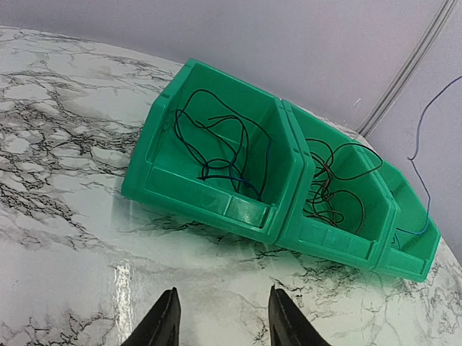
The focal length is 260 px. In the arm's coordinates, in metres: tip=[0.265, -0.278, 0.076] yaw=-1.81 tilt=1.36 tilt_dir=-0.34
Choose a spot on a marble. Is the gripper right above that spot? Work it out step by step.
Marble: pixel (73, 262)
Spot straight below the gripper: (174, 337)
Gap right in the picture ≈ -0.073 m
Gap up in the picture ≈ 0.032 m
Picture right, in the arm's axes = (cos(yaw), sin(yaw)) = (cos(-1.81), sin(-1.81)) = (-0.237, -0.972)
Picture up, in the arm's axes = (-sin(yaw), cos(yaw)) = (0.972, -0.237)
Move = gap right · picture right + gap up · picture up = -0.073 · (-0.237, -0.972) + 0.032 · (0.972, -0.237) = (0.048, 0.063) m
Target = tip + move = (0.265, -0.278) + (0.048, 0.063) = (0.313, -0.215) m
Distance to move = √(0.048² + 0.063²) = 0.079 m
Lined up (within 0.02 m)? 0.079 ≥ 0.02, so no
